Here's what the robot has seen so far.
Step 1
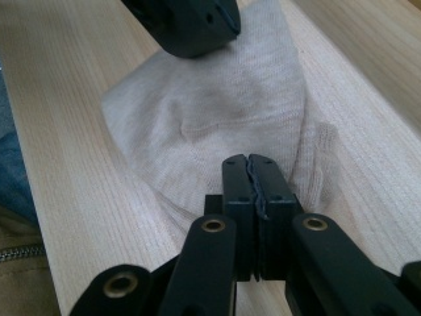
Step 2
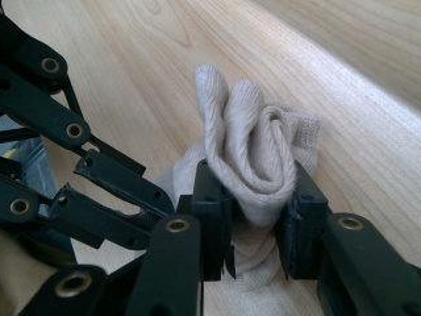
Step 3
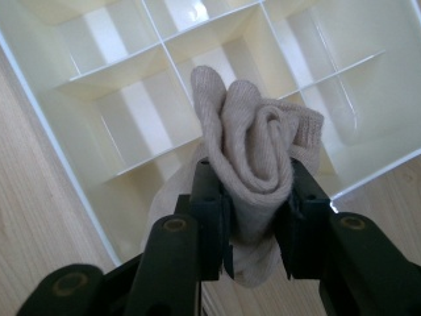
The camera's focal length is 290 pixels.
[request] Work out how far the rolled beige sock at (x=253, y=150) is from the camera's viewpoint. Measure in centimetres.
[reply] The camera is 8.4 cm from the rolled beige sock at (x=253, y=150).
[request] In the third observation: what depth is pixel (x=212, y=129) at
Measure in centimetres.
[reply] Close to 8.2 cm.
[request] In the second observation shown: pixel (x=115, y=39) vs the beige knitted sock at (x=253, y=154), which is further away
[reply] Pixel (x=115, y=39) is more distant.
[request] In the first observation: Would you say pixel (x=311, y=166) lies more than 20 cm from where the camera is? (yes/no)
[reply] No
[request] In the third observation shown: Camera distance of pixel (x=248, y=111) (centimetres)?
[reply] Maybe 8.5 cm.
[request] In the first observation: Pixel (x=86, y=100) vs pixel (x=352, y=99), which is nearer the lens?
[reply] Pixel (x=352, y=99) sits closer.
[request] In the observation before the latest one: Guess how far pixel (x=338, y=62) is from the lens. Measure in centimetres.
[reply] Roughly 12.5 cm from the viewpoint.
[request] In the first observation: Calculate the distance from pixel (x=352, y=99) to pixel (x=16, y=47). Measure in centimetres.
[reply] Looks like 20.4 cm.
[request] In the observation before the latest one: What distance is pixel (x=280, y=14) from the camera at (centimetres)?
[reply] About 15.0 cm from the camera.
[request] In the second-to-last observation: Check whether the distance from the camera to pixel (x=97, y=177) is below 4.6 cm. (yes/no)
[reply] No
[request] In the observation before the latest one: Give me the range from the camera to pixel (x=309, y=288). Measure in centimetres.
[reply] The depth is 10.1 cm.
